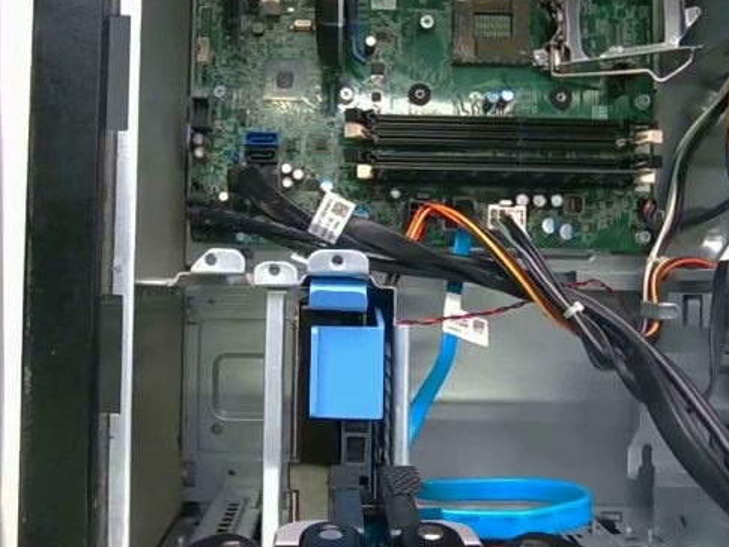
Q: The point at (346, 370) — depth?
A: Approximately 17 cm.
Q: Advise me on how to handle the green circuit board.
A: Hold it by the edges, avoiding static.
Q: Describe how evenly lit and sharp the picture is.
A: Fairly bright and even, slightly soft.
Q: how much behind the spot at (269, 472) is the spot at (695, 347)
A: Approximately 10 cm.
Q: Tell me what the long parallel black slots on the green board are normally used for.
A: Holding memory modules.
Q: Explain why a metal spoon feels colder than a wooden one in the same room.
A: Metal conducts heat away from your hand faster than wood does.
